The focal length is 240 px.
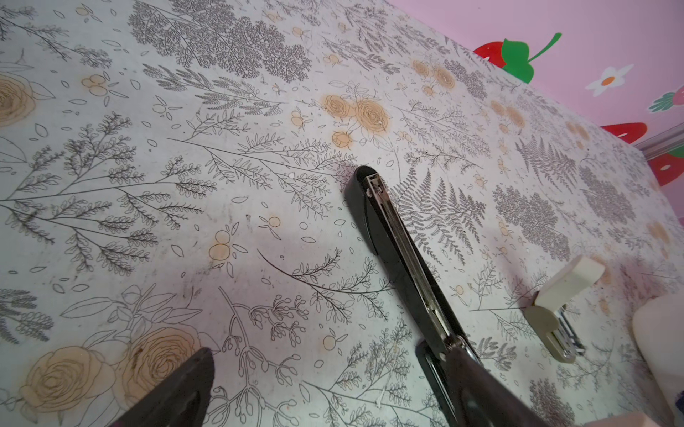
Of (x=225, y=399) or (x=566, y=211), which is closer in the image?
(x=225, y=399)

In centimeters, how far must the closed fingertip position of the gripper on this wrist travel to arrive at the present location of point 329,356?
7.6

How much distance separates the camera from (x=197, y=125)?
18.6 centimetres

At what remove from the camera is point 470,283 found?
9.07 inches

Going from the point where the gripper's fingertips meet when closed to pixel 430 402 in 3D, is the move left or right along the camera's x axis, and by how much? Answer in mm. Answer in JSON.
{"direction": "right", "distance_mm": 73}

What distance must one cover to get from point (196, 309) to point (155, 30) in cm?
21.9

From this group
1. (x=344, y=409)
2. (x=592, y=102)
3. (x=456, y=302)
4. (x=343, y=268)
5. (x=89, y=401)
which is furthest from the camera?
(x=592, y=102)

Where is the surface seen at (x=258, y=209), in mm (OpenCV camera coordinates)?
(-56, -10, 180)

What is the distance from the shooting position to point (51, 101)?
155 millimetres

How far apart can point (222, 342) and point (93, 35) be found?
23.4cm

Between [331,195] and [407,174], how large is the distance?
9.5cm

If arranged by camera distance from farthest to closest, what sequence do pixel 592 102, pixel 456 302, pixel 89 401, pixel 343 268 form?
1. pixel 592 102
2. pixel 456 302
3. pixel 343 268
4. pixel 89 401

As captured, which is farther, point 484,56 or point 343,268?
point 484,56

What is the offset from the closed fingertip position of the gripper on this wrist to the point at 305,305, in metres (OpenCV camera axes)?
(-0.018, 0.003, 0.074)

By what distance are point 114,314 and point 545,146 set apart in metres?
0.564

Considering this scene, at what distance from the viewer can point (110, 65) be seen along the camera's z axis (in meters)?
0.178

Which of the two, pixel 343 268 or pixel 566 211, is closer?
pixel 343 268

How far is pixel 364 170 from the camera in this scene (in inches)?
7.83

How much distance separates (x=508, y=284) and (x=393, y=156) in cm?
17.4

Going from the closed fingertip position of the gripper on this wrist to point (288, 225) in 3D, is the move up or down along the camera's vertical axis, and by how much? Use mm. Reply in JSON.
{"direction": "up", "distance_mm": 49}

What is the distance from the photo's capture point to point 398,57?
32.4cm

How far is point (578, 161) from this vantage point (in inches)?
16.55

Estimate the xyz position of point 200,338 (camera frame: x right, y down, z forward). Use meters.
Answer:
(-0.078, 0.063, 0.141)

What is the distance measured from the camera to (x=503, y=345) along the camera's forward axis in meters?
0.219

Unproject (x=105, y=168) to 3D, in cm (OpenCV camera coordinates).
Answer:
(-14.6, -3.4, 15.3)

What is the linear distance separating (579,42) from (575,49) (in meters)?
0.011

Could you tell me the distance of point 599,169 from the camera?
0.441 m
